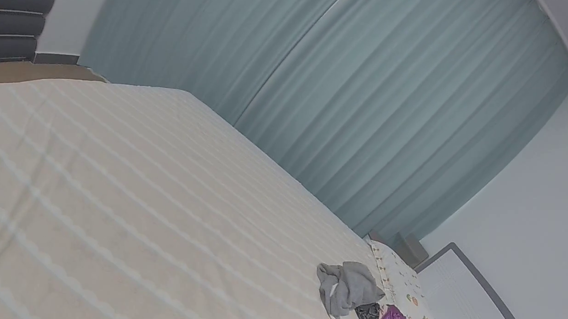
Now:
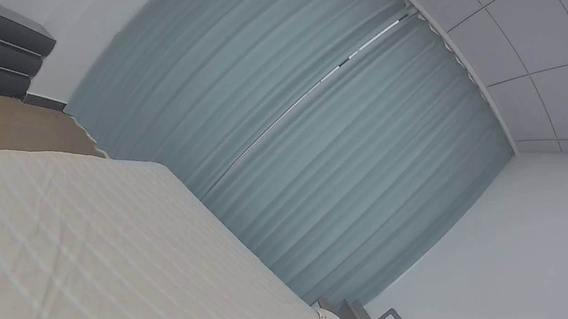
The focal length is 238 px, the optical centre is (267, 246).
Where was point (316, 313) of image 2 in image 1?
[368, 245]
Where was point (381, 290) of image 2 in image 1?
[439, 223]
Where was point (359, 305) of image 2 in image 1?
[415, 240]
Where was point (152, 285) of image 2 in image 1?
[163, 196]
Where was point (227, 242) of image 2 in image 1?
[263, 164]
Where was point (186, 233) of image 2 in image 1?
[213, 150]
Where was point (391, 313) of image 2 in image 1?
[451, 248]
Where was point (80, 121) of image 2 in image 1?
[96, 70]
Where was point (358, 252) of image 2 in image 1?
[413, 178]
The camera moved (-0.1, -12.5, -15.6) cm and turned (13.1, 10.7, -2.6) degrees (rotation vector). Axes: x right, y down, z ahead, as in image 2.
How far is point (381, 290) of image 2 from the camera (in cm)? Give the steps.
In image 1: (439, 223)
Lens distortion: too large to triangulate
Depth: about 203.4 cm
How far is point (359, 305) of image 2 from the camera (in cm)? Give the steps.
In image 1: (415, 240)
Lens distortion: too large to triangulate
Depth: about 206.6 cm
